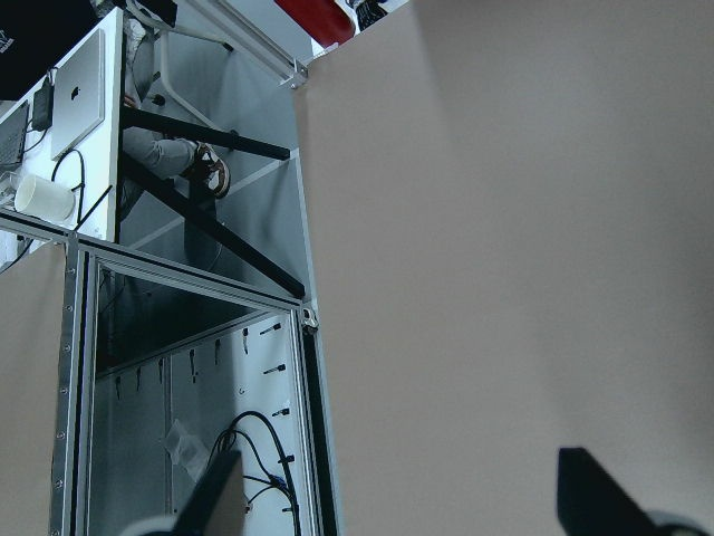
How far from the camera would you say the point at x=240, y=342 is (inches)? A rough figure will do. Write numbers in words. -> fifty-eight inches
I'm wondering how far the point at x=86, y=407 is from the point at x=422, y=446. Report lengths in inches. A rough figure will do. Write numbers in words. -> twenty-four inches
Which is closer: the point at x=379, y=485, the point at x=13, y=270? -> the point at x=379, y=485
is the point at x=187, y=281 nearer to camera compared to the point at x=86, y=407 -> no
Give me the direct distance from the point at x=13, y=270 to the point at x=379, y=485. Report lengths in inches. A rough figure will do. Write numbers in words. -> thirty-five inches
